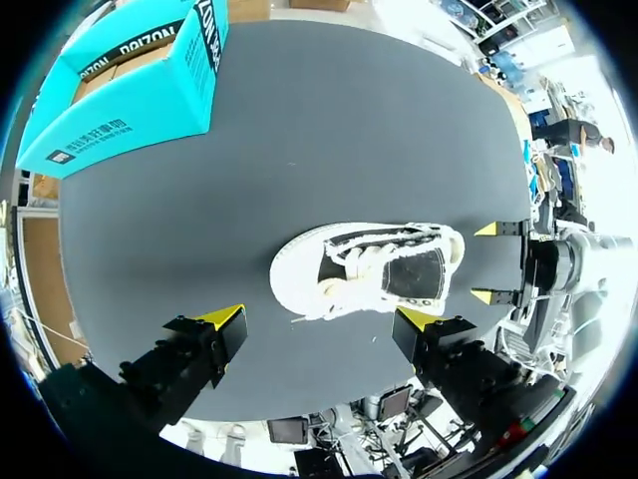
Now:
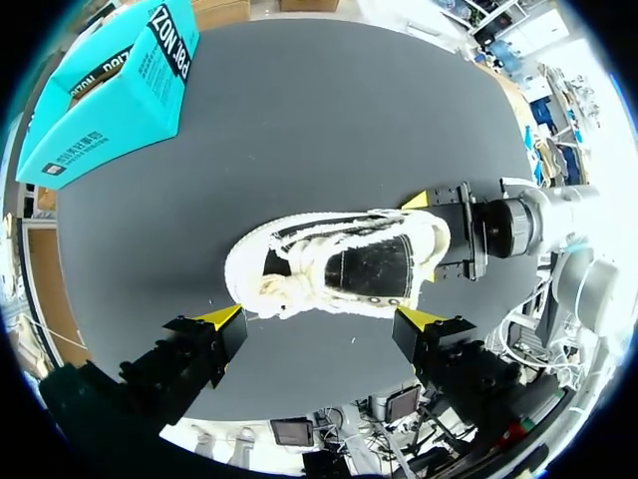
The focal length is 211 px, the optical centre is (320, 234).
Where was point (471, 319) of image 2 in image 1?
[470, 320]
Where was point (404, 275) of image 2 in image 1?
[437, 280]
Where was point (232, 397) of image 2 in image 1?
[254, 399]
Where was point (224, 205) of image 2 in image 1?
[262, 209]
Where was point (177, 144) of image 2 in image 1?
[208, 141]
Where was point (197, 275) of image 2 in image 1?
[229, 280]
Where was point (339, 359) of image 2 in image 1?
[360, 357]
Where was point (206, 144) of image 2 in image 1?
[242, 144]
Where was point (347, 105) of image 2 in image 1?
[378, 120]
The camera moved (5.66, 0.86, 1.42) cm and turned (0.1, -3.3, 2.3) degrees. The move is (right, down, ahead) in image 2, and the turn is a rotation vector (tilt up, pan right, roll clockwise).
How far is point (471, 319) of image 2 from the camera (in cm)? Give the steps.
Same point in image 1: (470, 320)
Lens distortion: too large to triangulate
Estimated depth ~ 30.7 cm
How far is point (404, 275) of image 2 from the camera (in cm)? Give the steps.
Same point in image 1: (437, 280)
Lens distortion: too large to triangulate
Estimated depth ~ 16.2 cm
